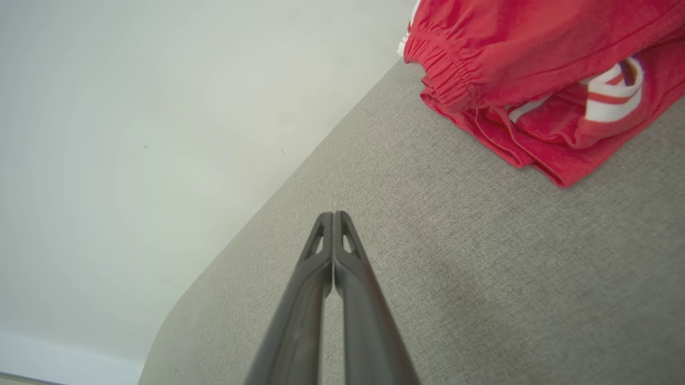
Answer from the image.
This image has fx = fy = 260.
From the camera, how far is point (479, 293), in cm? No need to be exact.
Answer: approx. 15cm
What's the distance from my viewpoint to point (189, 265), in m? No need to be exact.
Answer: approx. 0.75m
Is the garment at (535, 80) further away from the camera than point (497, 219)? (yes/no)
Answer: no
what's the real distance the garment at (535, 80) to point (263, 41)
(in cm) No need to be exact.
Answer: approx. 53cm
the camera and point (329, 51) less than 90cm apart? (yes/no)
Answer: yes
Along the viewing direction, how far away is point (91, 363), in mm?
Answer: approx. 903mm
